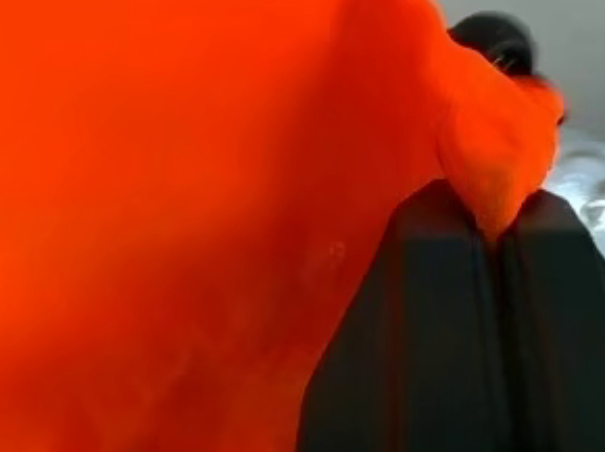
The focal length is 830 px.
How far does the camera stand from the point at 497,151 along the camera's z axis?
0.081 metres

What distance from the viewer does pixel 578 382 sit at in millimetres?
62

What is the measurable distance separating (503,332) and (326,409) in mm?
17

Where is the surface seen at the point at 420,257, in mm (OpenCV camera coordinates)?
(10, 3, 73)

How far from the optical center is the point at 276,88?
4.54 inches

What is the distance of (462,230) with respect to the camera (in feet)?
0.250

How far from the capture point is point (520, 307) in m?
0.069

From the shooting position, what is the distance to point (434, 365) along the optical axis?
0.064 m

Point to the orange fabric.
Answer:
(42, 226)

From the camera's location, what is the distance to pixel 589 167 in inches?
4.72

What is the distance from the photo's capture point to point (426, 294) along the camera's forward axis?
0.228ft

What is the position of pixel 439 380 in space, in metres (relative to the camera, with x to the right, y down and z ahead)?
(0.010, 0.012, 0.063)
